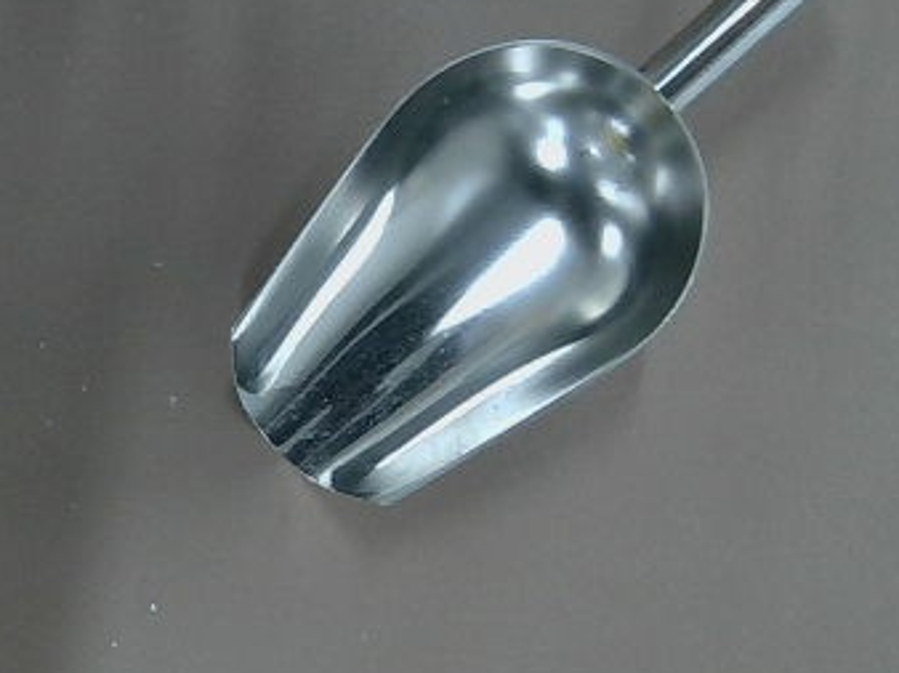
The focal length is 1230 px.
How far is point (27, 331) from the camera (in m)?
0.380
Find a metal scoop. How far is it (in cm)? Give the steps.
Pixel: (506, 238)
Opposite edges: (473, 53), (698, 240)
Span in the image = sqrt((698 - 473)^2 + (240 - 53)^2) = 293 px
Actual span ≈ 8.2 cm
Depth = focal length * actual span / span in the image = 1230 * 8.2 / 293 = 34.4 cm
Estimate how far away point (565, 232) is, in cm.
36.0
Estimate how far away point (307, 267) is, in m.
0.361
